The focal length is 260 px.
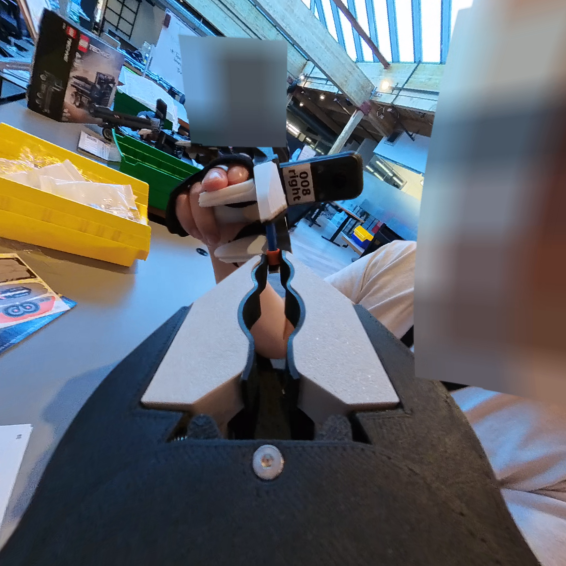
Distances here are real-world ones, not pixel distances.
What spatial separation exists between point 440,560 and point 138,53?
516.2 centimetres

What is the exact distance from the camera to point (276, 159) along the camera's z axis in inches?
8.75

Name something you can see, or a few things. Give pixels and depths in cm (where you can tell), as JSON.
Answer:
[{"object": "yellow bin", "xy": [64, 223], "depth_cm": 40.2}, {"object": "sticker sheet", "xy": [6, 305], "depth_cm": 31.5}, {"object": "black box", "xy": [70, 74], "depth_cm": 74.4}, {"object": "small orange connector", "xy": [272, 256], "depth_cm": 13.7}, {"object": "thin blue axle", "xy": [270, 235], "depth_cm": 14.3}, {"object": "green bin", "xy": [152, 165]}]

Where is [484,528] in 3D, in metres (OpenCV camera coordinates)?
(0.034, 0.042, 0.046)

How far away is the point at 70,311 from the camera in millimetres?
359

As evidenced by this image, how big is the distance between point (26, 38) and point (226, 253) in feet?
20.765

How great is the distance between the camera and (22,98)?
2.721ft

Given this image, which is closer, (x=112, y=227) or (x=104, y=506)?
(x=104, y=506)

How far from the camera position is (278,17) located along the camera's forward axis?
15.379 feet

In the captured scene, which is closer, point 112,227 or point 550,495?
point 550,495

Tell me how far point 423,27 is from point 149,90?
5.996m

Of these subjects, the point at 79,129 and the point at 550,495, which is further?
the point at 79,129

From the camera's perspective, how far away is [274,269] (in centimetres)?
14.3

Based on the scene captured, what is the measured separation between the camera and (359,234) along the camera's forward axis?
282.3cm

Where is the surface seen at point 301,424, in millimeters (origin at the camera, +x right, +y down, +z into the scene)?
(28, 220, 413)

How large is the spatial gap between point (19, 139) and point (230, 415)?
0.667 m

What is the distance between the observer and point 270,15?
460.3 cm

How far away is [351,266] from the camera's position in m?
0.446
